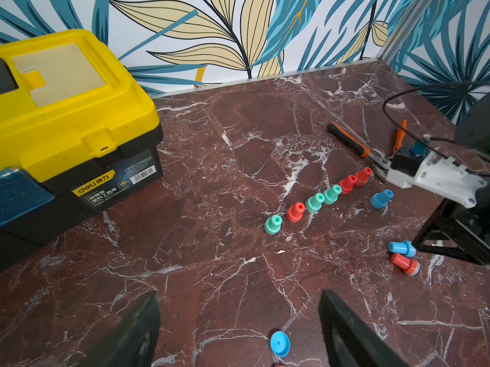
As the wrist camera sees it, which direction, right or left, brings the gripper toward contact with the teal-green cylindrical plastic stamp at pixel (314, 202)? Answer: right
Measuring the teal-green cylindrical plastic stamp's sideways offset from the gripper along the camera's left-to-right axis, is it negative or positive? Answer: positive
Tapping the toolbox at pixel (55, 133) on its right edge sends it which way, toward the centre or away from the centre of the image? Answer: away from the centre
